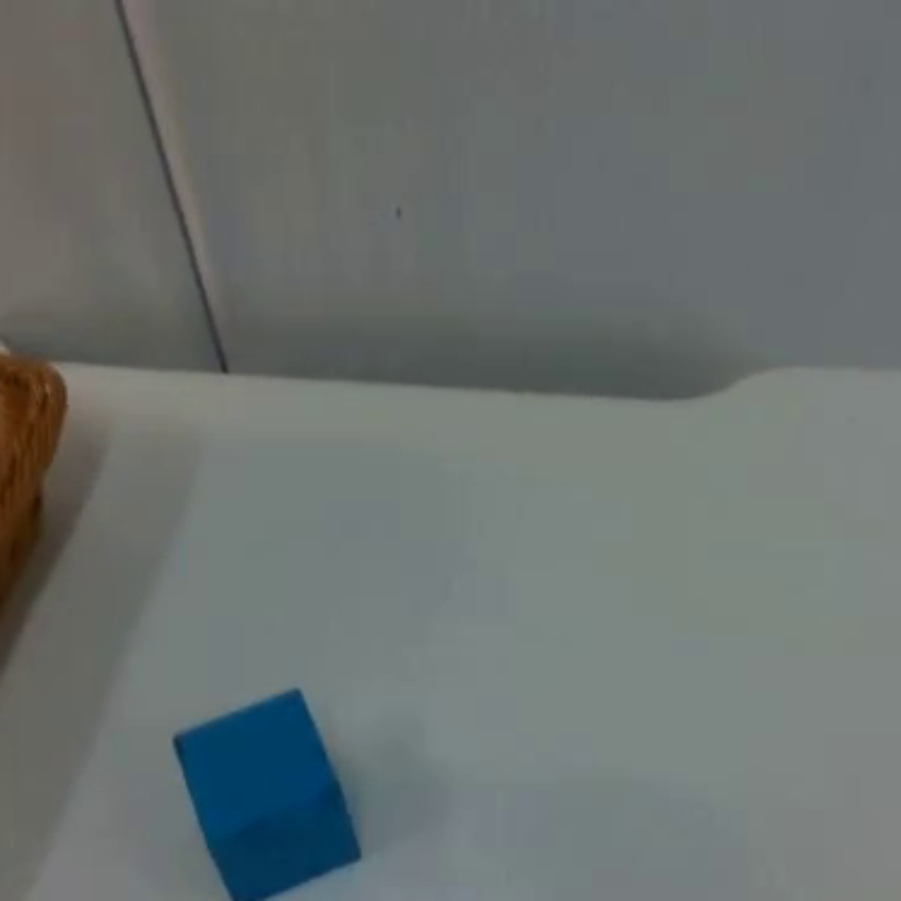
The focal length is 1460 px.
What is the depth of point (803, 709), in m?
0.58
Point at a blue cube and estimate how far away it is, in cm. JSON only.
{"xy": [271, 813], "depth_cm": 50.8}
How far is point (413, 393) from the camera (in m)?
0.71
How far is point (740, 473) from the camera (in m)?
0.66
